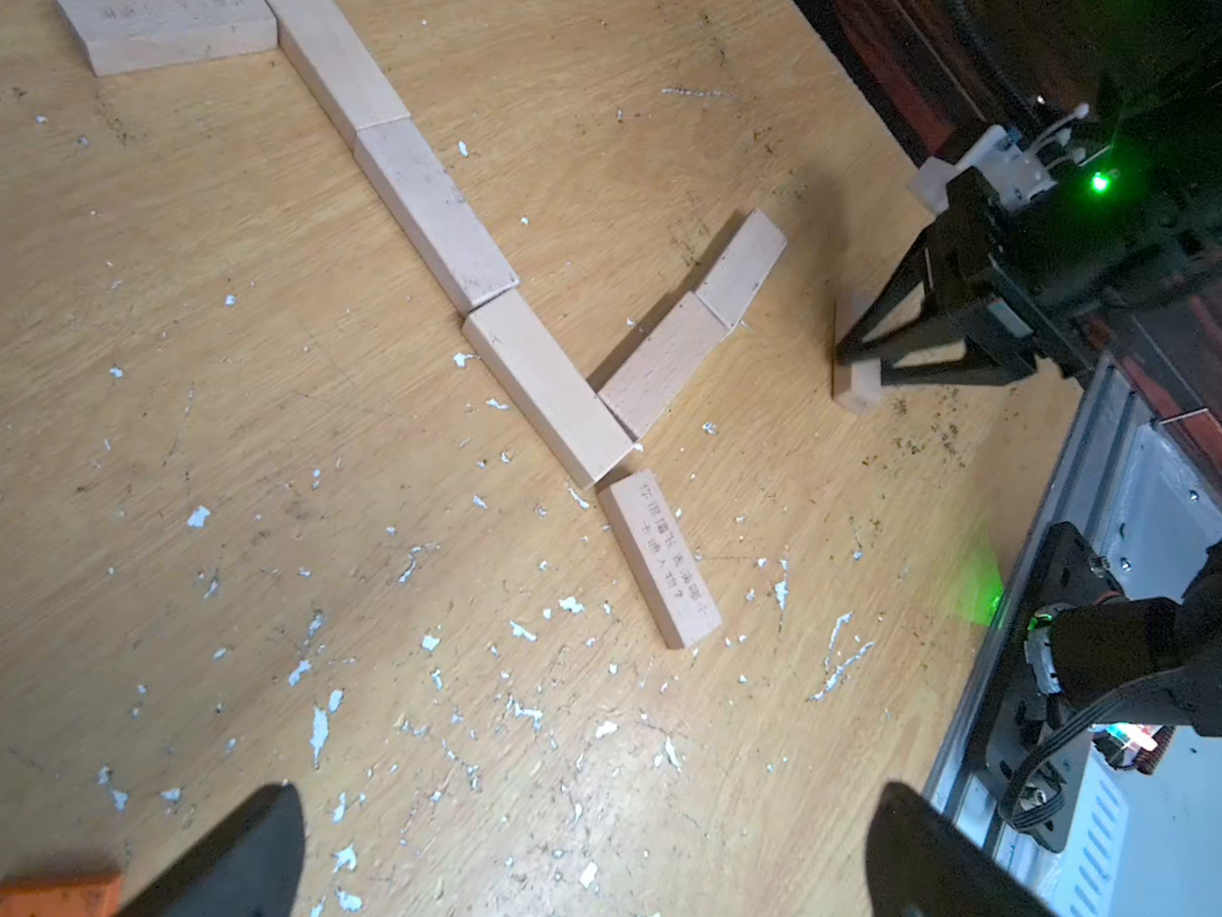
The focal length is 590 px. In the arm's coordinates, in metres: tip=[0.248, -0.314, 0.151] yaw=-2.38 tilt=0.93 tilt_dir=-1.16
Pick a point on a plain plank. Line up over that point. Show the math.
Plain plank: pixel (173, 21)
Where the gripper would land: (411, 769)
Gap right in the picture ~ -0.125 m
Gap up in the picture ~ 0.266 m
Picture right, in the arm's axes = (cos(yaw), sin(yaw)) = (cos(-2.38), sin(-2.38)) = (-0.724, -0.690)
Picture up, in the arm's axes = (-sin(yaw), cos(yaw)) = (0.690, -0.724)
Move = gap right * picture right + gap up * picture up = -0.125 * (-0.724, -0.690) + 0.266 * (0.690, -0.724) = (0.274, -0.106) m
New position = tip + move = (0.248, -0.314) + (0.274, -0.106) = (0.522, -0.420) m
Distance to move = sqrt(0.274**2 + (-0.106)**2) = 0.294 m
Already lined up (within 0.02 m)? 0.294 >= 0.02, so no
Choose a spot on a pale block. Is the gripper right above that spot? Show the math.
Pale block: pixel (543, 381)
Where the gripper would land: (411, 769)
Gap right in the picture ~ 0.043 m
Gap up in the picture ~ 0.150 m
Picture right, in the arm's axes = (cos(yaw), sin(yaw)) = (cos(-2.38), sin(-2.38)) = (-0.724, -0.690)
Picture up, in the arm's axes = (-sin(yaw), cos(yaw)) = (0.690, -0.724)
Move = gap right * picture right + gap up * picture up = 0.043 * (-0.724, -0.690) + 0.150 * (0.690, -0.724) = (0.072, -0.138) m
New position = tip + move = (0.248, -0.314) + (0.072, -0.138) = (0.320, -0.452) m
Distance to move = sqrt(0.072**2 + (-0.138)**2) = 0.156 m
Lined up (within 0.02 m)? 0.156 >= 0.02, so no
